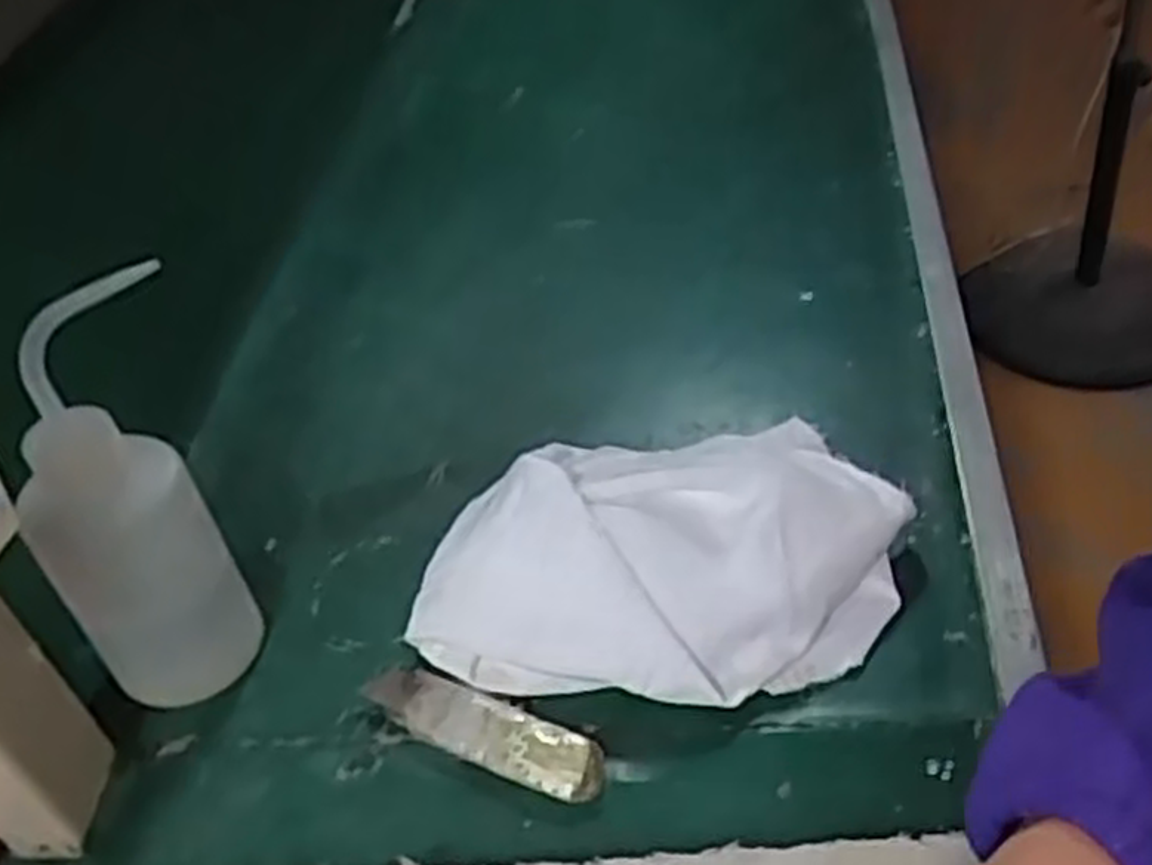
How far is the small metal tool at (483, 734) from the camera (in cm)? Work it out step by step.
Edges: (367, 682), (603, 786)
Real size across the line of sight ~ 10.4 cm
Size in pixels = sqrt((603 - 367)**2 + (786 - 682)**2) = 258 px
Focal length ~ 1170 px
Distance from the camera = focal length * real size / size in pixels = 1170 * 10.4 / 258 = 47.2 cm
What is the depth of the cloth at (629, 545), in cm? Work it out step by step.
Edges: (410, 609), (890, 560)
Real size across the line of sight ~ 21.1 cm
Size in pixels = sqrt((890 - 410)**2 + (609 - 560)**2) = 482 px
Distance from the camera = focal length * real size / size in pixels = 1170 * 21.1 / 482 = 51.2 cm
